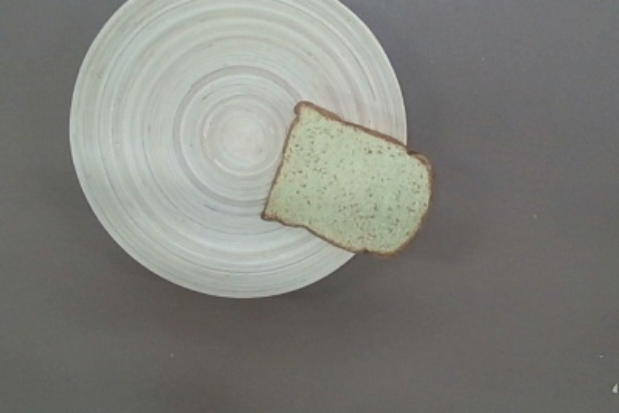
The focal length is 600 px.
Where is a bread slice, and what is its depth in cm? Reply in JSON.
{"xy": [349, 185], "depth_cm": 54.1}
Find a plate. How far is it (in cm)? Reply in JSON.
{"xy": [199, 69], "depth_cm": 54.4}
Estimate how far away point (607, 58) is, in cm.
57.0
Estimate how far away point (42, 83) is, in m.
0.55
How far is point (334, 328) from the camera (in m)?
0.63
